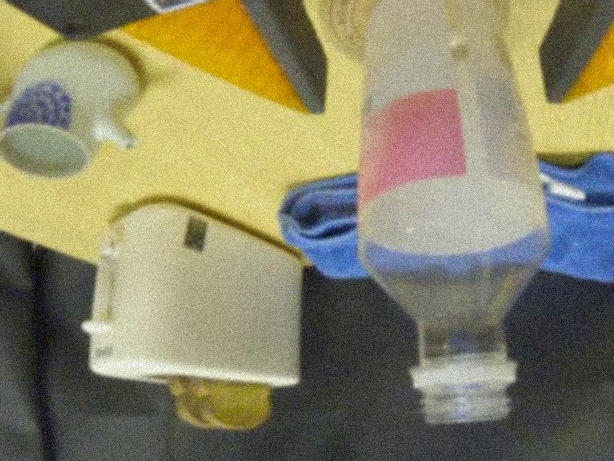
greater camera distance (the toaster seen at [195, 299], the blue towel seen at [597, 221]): the toaster
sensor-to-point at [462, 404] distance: 110 mm
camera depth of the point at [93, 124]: 212 mm
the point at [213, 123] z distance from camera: 308 mm
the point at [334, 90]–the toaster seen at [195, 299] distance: 236 mm
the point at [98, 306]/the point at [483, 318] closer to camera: the point at [483, 318]
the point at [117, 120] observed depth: 220 mm
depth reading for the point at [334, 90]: 269 mm
